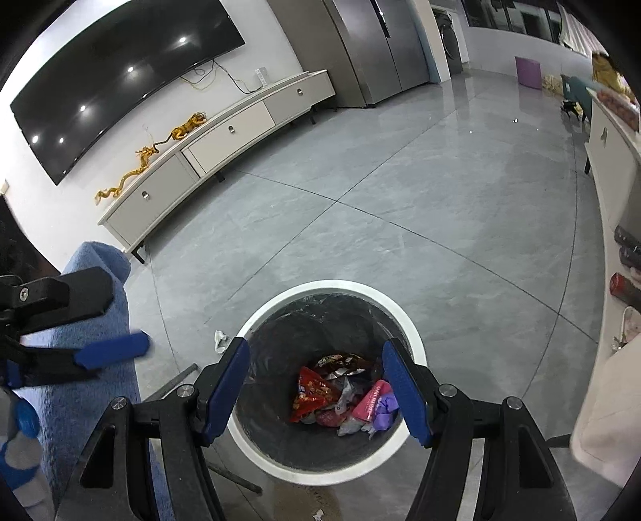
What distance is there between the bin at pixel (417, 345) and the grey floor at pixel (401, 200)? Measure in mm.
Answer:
644
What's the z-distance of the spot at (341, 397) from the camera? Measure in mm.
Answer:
366
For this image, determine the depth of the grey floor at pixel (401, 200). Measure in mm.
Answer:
761
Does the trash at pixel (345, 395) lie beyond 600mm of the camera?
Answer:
nope
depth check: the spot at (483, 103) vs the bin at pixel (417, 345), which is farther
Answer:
spot at (483, 103)
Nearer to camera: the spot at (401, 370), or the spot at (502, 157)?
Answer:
spot at (401, 370)
